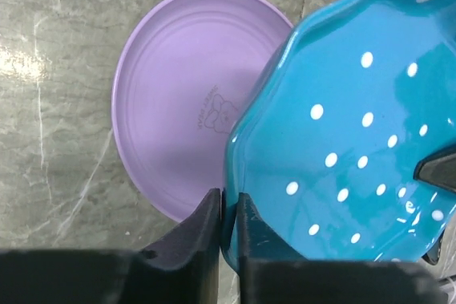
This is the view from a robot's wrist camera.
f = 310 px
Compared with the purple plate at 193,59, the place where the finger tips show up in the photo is lower.
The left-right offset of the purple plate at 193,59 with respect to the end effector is 1.5 inches to the left.
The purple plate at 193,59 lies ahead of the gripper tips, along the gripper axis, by 6.0 inches.
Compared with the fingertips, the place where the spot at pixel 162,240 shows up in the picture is lower.
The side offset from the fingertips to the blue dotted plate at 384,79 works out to 3.2 inches to the right.
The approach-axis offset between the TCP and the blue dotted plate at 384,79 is 2.4 inches.
